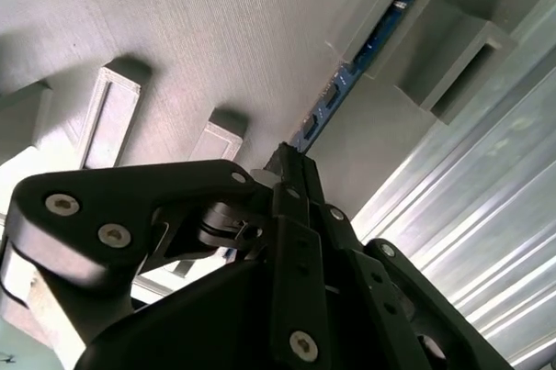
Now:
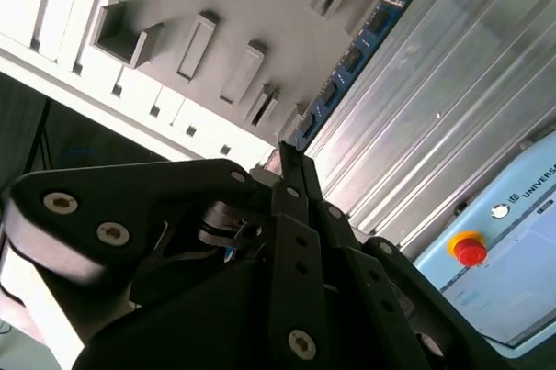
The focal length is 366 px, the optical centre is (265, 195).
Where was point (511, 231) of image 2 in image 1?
out of view
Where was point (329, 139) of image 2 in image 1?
hidden
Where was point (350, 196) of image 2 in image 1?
hidden
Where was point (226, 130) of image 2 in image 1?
hidden
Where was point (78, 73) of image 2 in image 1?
out of view
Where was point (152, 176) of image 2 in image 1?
on the gripper
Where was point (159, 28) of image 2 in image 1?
[41, 88]
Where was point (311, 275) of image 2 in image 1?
on the gripper
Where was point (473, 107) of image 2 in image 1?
out of view
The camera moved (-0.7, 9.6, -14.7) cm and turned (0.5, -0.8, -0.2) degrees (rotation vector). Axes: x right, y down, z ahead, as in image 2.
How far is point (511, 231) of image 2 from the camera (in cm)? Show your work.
Match in image 1: out of view, so can't triangulate
Depth by eye ≈ 37.1 cm
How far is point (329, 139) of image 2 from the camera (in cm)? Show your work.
Match in image 1: hidden, so can't triangulate
Depth by eye ≈ 36.2 cm
